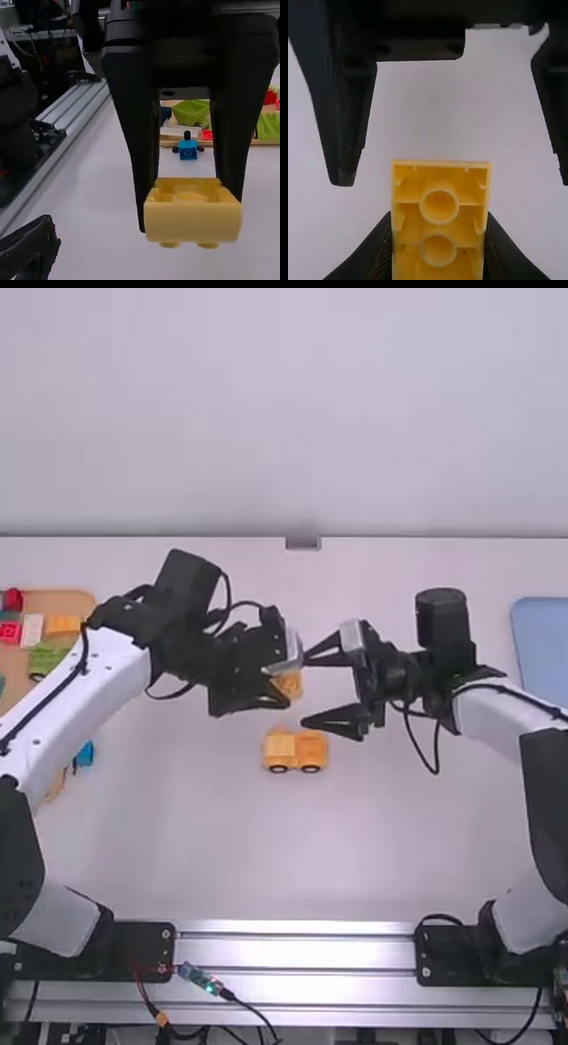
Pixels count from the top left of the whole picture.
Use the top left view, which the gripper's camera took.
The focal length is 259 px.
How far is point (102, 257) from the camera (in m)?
0.32
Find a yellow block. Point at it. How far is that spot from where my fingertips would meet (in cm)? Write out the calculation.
Where the fingertips would meet: at (169, 228), depth ≈ 9.5 cm
Yellow block: at (193, 222), depth ≈ 8.4 cm
Forward = object depth - fingertip depth = 8.4 - 9.5 = -1.1 cm
Right of the fingertips ≈ 0.8 cm
Down from the fingertips ≈ -0.6 cm
Total distance = √(forward² + right² + down²) = √((-1.1)² + 0.8² + (-0.6)²) = 1.5 cm
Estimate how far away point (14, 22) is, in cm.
159.5
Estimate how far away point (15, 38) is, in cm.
158.3
